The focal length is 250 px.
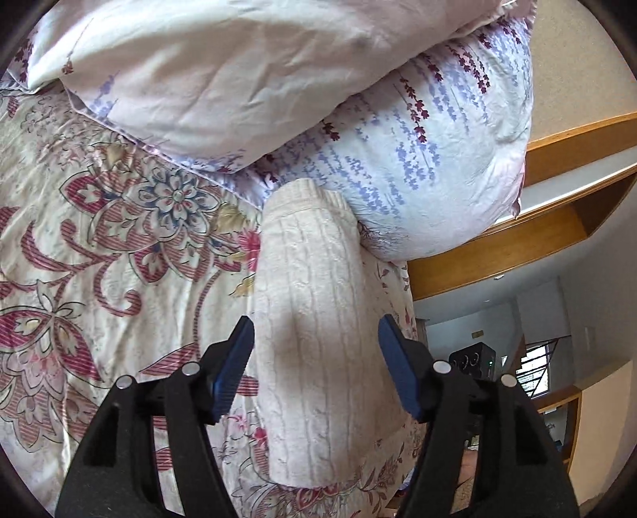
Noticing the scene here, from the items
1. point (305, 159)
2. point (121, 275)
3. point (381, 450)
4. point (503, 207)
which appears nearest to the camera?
point (121, 275)

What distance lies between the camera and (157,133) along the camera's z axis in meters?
0.118

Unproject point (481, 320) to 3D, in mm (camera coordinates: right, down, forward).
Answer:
(2741, 957, 3342)

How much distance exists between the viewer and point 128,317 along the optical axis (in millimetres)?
111

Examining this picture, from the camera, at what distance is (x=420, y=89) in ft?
0.567

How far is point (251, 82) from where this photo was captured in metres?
0.110

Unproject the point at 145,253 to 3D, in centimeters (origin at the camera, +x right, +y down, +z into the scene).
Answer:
(-11.4, -0.6, 13.2)

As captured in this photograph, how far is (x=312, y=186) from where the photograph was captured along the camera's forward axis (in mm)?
227

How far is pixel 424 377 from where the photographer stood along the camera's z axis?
0.243 ft

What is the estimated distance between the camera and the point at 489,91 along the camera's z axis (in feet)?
0.536

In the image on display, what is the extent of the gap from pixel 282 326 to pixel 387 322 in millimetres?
90

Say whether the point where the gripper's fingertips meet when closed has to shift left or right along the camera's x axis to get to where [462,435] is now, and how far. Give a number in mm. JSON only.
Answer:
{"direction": "right", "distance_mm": 39}

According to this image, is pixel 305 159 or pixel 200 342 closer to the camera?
pixel 200 342

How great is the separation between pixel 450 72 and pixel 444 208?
0.180 metres

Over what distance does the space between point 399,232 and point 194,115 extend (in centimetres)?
30.1

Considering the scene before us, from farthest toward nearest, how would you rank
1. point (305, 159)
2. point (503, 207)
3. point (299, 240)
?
point (503, 207), point (305, 159), point (299, 240)

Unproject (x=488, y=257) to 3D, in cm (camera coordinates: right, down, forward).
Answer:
(126.9, -4.3, 150.2)

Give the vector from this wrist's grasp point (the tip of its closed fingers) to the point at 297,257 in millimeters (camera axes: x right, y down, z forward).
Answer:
(-17, -39, 65)

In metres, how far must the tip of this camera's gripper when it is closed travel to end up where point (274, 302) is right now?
0.064

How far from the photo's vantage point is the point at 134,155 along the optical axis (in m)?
0.129

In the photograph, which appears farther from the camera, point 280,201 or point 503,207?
point 503,207

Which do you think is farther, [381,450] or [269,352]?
[381,450]

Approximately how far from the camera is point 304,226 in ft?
0.676

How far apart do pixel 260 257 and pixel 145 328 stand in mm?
120

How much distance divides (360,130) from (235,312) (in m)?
0.196

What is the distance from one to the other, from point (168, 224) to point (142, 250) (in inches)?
1.15

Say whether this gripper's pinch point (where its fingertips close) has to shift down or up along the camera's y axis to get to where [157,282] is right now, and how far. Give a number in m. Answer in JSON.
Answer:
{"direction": "up", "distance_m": 0.022}
